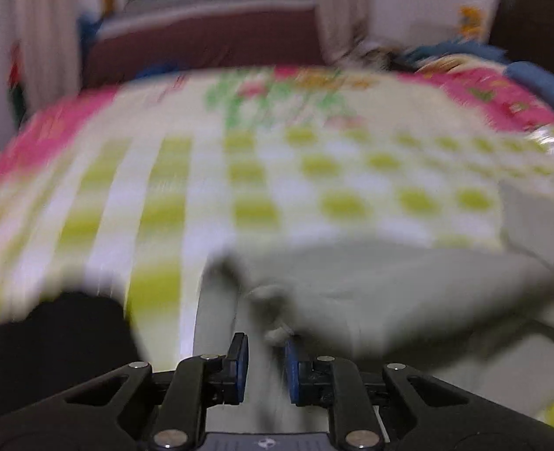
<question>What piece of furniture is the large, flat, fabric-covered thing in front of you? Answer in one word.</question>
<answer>Bed</answer>
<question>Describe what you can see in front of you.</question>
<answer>I see a bed covered with a checked spread, with a floral pattern farther back and a crumpled greyish-green cloth lying on the near part. My black gripper is at the bottom of the view, and there is something dark at the lower left. The background is blurry.</answer>
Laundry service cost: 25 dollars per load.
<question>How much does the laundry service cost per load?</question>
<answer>The laundry service costs 25 dollars per load.</answer>
<question>By how much does the camera's distance to the checked bedspread seen at [175, 189] exceed its distance to pixel [21, 295], in inches?</question>
<answer>5.6 inches</answer>
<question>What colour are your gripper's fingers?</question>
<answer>Black</answer>
